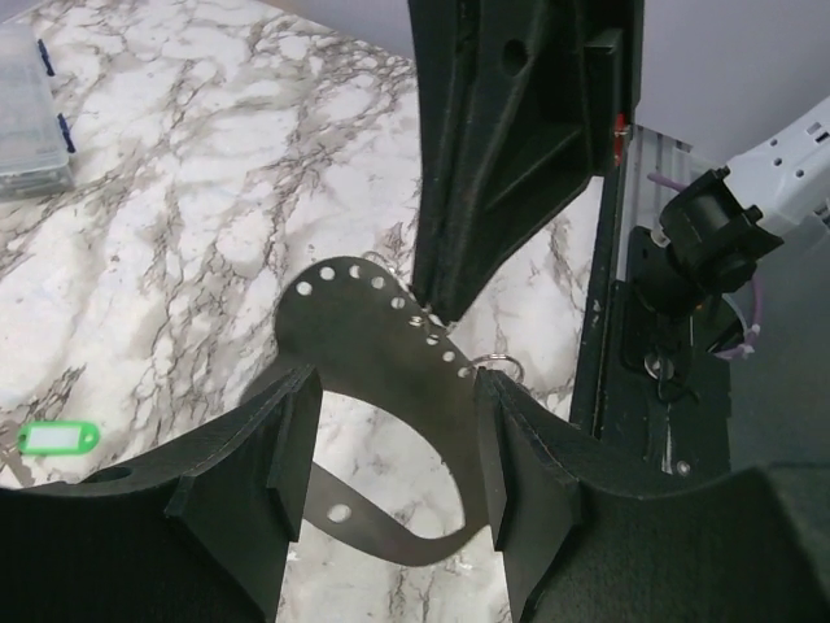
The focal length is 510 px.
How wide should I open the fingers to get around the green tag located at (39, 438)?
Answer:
around 2.3 centimetres
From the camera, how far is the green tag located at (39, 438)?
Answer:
around 34.2 centimetres
